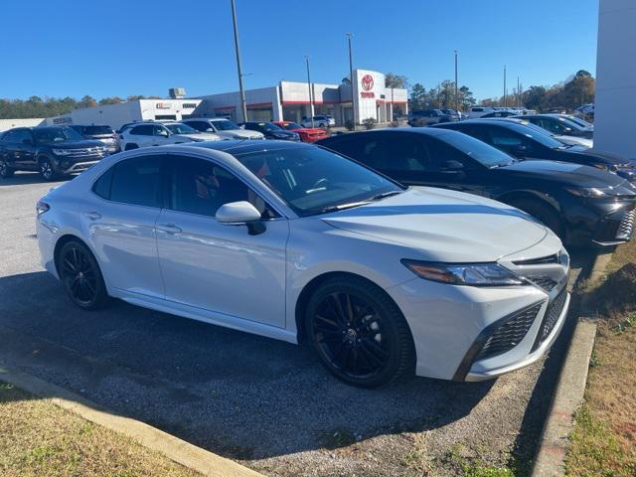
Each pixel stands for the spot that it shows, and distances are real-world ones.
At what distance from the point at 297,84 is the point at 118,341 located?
203ft

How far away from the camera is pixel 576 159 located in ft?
28.5

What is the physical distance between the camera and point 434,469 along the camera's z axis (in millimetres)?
2764

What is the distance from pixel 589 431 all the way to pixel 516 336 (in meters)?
0.62

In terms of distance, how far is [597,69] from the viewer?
499 inches

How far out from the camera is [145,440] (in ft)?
9.90

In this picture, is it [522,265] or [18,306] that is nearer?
[522,265]

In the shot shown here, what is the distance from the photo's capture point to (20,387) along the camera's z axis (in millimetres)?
3705

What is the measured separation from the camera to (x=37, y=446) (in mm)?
2986

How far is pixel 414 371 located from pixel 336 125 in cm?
6498

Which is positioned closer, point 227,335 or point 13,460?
point 13,460

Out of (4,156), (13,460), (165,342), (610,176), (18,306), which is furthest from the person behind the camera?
(4,156)

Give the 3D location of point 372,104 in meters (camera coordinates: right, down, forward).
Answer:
(6.73, -16.60, 66.25)

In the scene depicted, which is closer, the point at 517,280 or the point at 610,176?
the point at 517,280

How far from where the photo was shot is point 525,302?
10.3ft

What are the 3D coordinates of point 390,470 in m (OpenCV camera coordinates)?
(0.38, 1.21, 2.78)

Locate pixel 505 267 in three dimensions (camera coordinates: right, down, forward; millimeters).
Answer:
(1117, 175, 3182)

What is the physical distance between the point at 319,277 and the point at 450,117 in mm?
44086

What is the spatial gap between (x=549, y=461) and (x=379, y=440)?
0.89 metres

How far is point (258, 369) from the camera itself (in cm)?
398

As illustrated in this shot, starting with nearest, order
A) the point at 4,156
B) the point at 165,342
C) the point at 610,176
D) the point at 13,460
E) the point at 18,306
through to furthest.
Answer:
the point at 13,460, the point at 165,342, the point at 18,306, the point at 610,176, the point at 4,156

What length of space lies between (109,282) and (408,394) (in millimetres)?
2938

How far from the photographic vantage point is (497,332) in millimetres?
3080
